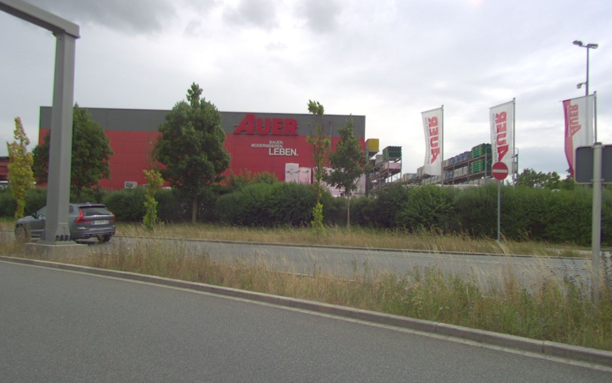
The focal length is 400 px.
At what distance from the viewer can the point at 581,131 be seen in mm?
20735

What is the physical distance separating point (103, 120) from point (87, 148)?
13.3m

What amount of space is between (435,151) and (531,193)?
721 centimetres

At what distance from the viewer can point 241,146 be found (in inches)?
1683

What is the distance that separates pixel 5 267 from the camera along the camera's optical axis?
30.6 feet

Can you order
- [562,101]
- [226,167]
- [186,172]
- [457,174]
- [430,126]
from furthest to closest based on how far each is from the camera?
[457,174], [226,167], [186,172], [430,126], [562,101]

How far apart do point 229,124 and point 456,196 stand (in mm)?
28325

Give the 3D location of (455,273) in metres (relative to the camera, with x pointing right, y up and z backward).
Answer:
(3.37, -1.79, -9.09)

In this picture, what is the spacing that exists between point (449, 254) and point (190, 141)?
19188 millimetres

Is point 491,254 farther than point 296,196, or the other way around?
point 296,196

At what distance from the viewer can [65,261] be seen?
989cm

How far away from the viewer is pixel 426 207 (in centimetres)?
1974

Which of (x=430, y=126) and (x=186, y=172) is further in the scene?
(x=186, y=172)

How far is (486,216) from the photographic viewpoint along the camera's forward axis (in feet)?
61.0

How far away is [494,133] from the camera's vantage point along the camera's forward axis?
23.2 meters

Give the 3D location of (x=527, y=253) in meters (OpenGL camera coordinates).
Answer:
(6.61, -1.81, -12.13)

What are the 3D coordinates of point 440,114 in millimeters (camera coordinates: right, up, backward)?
(8019, 4430, -24197)

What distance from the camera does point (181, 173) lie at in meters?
27.2

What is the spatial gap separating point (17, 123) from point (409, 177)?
130ft

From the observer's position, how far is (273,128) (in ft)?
140

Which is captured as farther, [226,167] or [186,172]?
[226,167]

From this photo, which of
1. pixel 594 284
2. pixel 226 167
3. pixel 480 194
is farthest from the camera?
pixel 226 167

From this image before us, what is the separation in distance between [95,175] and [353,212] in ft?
68.5
